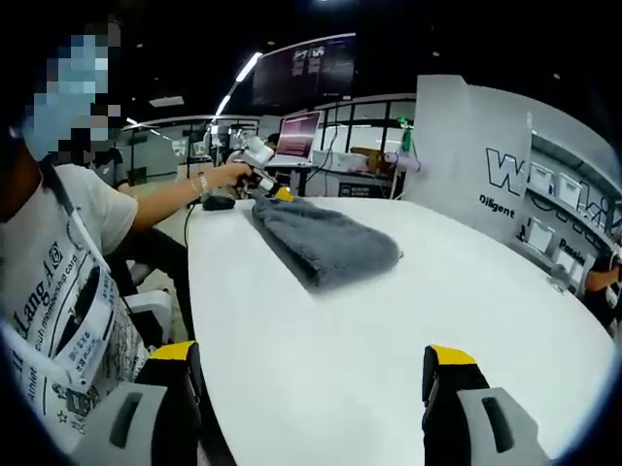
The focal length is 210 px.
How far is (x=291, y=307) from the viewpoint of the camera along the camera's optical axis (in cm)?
22.4

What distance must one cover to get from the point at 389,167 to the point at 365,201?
2.067 meters

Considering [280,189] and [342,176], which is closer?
[280,189]

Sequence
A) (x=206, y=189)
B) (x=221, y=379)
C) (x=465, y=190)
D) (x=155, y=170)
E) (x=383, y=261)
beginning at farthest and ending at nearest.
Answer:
(x=155, y=170)
(x=465, y=190)
(x=206, y=189)
(x=383, y=261)
(x=221, y=379)

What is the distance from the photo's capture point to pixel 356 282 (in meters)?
0.289

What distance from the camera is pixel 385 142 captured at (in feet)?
11.334

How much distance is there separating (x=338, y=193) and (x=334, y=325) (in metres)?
2.231

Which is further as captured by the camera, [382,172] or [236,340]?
[382,172]

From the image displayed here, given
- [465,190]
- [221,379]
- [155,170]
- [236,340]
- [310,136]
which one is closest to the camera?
[221,379]

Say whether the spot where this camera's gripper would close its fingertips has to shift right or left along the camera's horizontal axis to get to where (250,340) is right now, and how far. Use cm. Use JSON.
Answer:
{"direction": "left", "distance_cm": 6.9}

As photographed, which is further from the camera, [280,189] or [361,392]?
[280,189]

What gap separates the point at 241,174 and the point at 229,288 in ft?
1.159

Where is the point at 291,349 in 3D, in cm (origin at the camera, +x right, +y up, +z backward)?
(-1.9, -9.1, -16.8)

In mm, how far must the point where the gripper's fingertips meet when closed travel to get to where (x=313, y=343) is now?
62

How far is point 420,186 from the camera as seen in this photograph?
2.372 m

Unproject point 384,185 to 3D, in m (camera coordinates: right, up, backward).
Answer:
(0.975, 0.860, -2.568)

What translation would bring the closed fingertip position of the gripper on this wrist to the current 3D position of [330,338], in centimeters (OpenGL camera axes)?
(0.7, -3.2, -5.9)

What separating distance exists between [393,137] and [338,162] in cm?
194.0

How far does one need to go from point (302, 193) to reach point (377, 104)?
12.557 ft

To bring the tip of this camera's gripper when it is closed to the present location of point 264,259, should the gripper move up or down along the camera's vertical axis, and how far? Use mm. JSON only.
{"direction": "up", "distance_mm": 38}

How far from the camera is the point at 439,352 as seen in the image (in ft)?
0.256

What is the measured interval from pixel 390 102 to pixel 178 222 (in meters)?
4.322

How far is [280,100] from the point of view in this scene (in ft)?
2.577

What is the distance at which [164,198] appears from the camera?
381 millimetres

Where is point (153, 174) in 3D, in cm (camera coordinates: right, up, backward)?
(-479.1, 225.4, -444.8)

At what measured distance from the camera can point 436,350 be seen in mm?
80

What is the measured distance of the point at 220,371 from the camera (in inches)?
5.13
